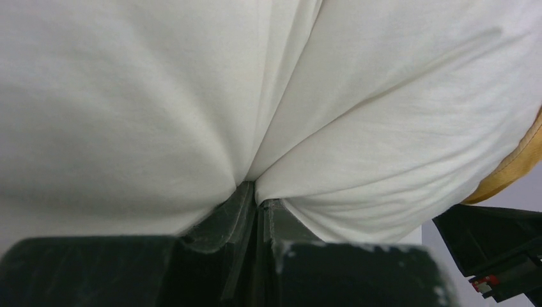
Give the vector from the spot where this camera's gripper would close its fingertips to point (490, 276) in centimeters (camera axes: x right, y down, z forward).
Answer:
(18.7, 8.1, 7.5)

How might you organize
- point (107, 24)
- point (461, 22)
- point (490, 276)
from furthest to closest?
point (490, 276)
point (461, 22)
point (107, 24)

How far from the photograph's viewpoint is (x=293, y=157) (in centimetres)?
13.2

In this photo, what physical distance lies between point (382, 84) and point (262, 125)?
0.063m

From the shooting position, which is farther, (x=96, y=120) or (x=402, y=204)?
(x=402, y=204)

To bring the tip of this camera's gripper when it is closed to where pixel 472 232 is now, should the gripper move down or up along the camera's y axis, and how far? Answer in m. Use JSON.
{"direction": "down", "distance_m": 0.051}

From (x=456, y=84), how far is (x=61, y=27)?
18.4 centimetres

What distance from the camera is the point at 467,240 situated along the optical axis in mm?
247

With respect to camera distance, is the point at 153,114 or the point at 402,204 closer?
the point at 153,114

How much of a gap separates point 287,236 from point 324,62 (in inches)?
3.36

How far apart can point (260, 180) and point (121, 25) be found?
8.4 centimetres

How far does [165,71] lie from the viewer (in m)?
0.112

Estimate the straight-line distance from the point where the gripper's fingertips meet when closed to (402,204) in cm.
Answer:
7.8

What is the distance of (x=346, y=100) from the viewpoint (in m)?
0.133

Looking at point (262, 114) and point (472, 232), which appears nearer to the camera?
point (262, 114)

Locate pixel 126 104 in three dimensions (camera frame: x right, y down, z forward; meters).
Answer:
(-0.059, -0.022, 0.113)

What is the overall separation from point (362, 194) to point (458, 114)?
0.233 feet

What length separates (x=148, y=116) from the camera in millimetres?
115

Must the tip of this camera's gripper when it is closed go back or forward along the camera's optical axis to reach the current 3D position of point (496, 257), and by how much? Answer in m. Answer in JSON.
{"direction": "forward", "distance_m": 0.073}

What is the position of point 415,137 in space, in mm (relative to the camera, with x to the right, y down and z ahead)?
(76, -10, 143)

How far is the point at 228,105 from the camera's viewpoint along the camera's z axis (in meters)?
0.120

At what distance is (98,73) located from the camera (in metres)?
0.109

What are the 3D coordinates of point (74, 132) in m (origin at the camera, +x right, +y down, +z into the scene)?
(-0.080, -0.010, 0.112)

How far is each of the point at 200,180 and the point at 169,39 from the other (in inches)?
2.32

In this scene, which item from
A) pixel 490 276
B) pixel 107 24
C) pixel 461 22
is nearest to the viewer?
pixel 107 24

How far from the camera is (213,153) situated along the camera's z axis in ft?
0.403

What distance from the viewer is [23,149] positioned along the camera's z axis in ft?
0.360
